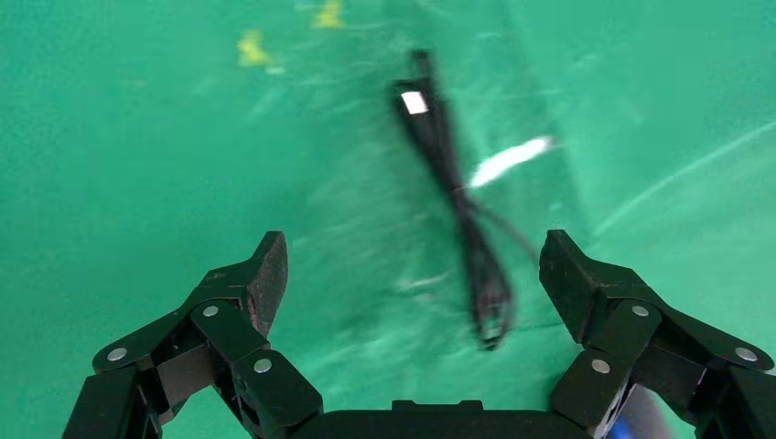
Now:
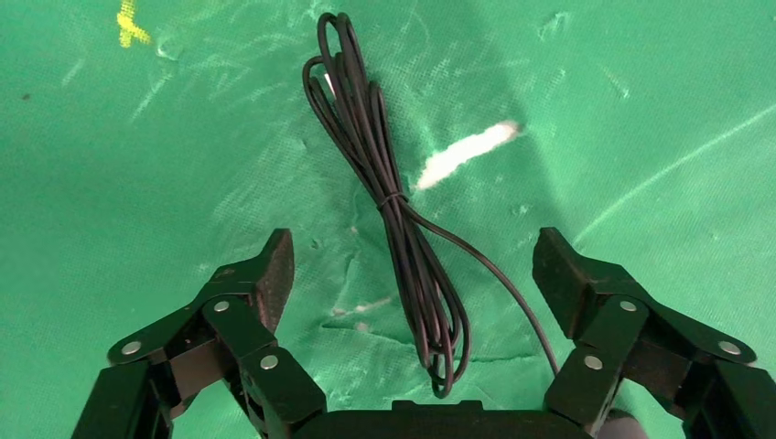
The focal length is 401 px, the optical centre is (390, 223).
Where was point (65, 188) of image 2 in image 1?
[189, 176]
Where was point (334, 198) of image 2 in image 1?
[404, 192]
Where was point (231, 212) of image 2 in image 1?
[321, 200]
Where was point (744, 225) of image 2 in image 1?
[734, 226]
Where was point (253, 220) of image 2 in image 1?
[337, 208]
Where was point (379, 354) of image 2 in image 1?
[434, 320]
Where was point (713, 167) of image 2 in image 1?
[708, 178]
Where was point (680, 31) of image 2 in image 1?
[681, 69]
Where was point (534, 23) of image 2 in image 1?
[567, 59]
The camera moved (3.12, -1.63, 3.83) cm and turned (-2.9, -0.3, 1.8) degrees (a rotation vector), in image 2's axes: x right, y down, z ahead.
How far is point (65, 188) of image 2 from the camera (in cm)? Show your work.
Match in image 1: (189, 176)
Lens distortion: small
Corrected for the turn = (189, 176) rotated by (2.9, 0.3, -1.8) degrees = (189, 162)
Disparity in x = 189 - 65 = 124 px
Pixels from centre = 189 - 390 = -201 px
Depth = (focal length · move right - pixels from centre · move ahead) / disparity = (401 · 3.12 - (-201) · 3.83) / 124 = (1251.12 - (-769.83)) / 124 = 2020.95 / 124 = 16.3 cm
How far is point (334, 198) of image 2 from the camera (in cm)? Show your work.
Match in image 1: (404, 192)
Lens distortion: small
Corrected for the turn = (404, 192) rotated by (2.9, 0.3, -1.8) degrees = (405, 171)
Disparity in x = 405 - 334 = 71 px
Pixels from centre = 405 - 390 = 15 px
Depth = (focal length · move right - pixels from centre · move ahead) / disparity = (401 · 3.12 - 15 · 3.83) / 71 = (1251.12 - 57.45) / 71 = 1193.67 / 71 = 16.8 cm
